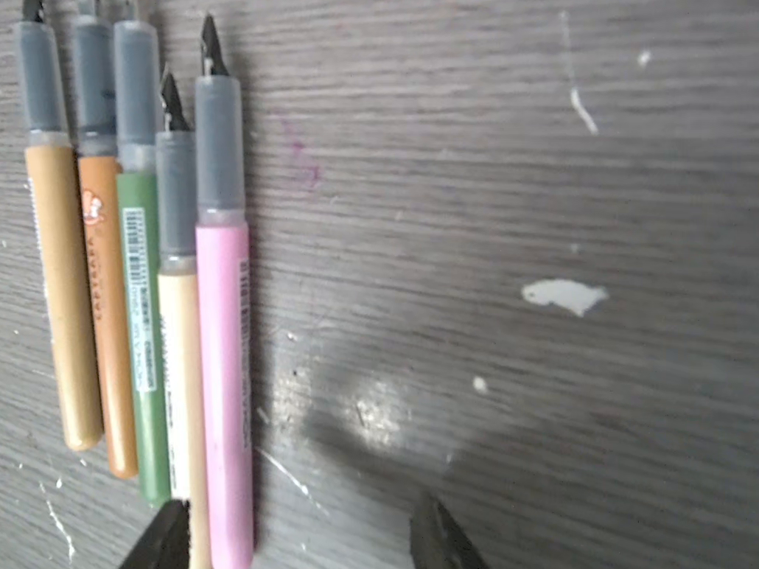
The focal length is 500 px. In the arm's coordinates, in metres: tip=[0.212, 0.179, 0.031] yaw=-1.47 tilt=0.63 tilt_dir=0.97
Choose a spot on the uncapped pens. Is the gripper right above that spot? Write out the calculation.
Uncapped pens: at (149, 292)
Going straight down, the gripper lands at: (344, 473)
Offset right in the image ~ -0.047 m
Offset up in the image ~ 0.036 m
Image right, in the arm's axes = (cos(yaw), sin(yaw)) = (cos(-1.47), sin(-1.47)) = (0.101, -0.995)
Image up, in the arm's axes = (-sin(yaw), cos(yaw)) = (0.995, 0.101)
Move = offset right * image right + offset up * image up = -0.047 * (0.101, -0.995) + 0.036 * (0.995, 0.101) = (0.031, 0.050) m
Target = tip + move = (0.212, 0.179) + (0.031, 0.050) = (0.243, 0.229) m
Distance to move = sqrt(0.031**2 + 0.050**2) = 0.059 m
Lined up (within 0.02 m)? 0.059 >= 0.02, so no
